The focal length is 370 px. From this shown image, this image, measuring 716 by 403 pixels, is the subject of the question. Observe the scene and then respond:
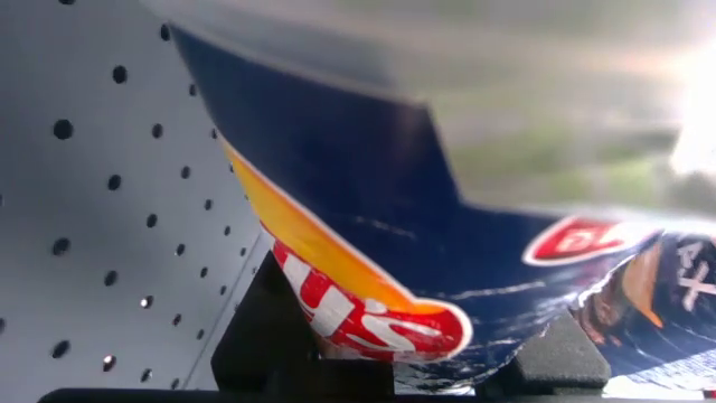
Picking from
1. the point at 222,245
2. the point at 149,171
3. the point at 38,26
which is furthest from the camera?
the point at 222,245

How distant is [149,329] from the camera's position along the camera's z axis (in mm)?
149

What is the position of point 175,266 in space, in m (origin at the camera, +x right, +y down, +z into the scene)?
(-0.078, 0.026, 0.156)

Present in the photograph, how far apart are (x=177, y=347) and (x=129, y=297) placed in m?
0.048

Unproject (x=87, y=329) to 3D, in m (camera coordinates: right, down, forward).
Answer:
(-0.090, 0.041, 0.121)

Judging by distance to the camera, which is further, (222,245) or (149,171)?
(222,245)

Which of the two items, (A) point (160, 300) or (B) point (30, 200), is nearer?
(B) point (30, 200)

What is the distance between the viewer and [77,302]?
115mm

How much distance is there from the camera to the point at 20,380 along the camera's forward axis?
10.3cm

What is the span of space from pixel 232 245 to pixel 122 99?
9.8 cm

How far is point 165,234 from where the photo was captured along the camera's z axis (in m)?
0.146

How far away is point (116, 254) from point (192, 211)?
0.127 feet

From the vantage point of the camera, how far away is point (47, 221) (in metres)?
0.102

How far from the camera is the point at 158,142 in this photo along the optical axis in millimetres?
134

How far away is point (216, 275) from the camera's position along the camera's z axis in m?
0.188

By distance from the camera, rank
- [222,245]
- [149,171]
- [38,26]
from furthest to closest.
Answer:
[222,245], [149,171], [38,26]

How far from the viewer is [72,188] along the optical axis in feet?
0.349

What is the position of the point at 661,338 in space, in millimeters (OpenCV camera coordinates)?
(143, 62, 170)

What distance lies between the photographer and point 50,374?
11.2 centimetres

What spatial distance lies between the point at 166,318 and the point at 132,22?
0.116 metres

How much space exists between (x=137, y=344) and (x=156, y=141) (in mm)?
81
